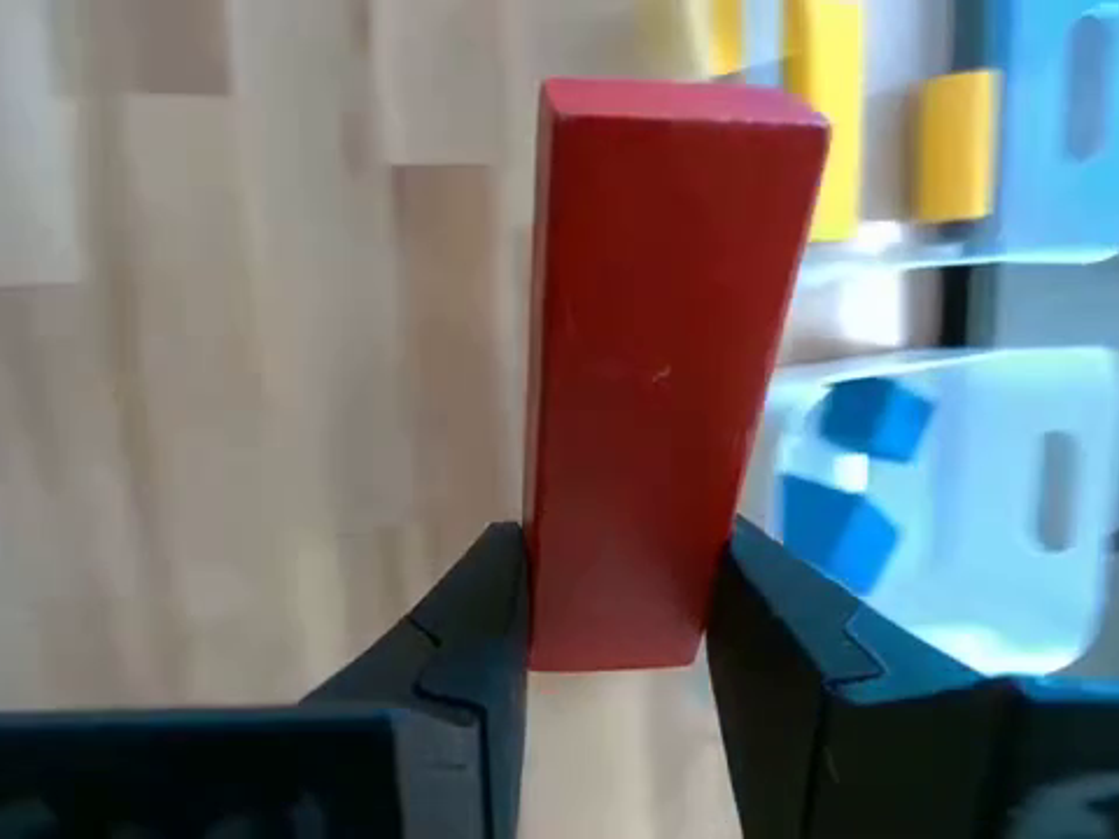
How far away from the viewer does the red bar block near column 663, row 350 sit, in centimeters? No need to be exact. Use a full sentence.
The red bar block near column 663, row 350 is at a depth of 8 cm.

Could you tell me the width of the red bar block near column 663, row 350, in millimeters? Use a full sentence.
The true width of the red bar block near column 663, row 350 is 25 mm.

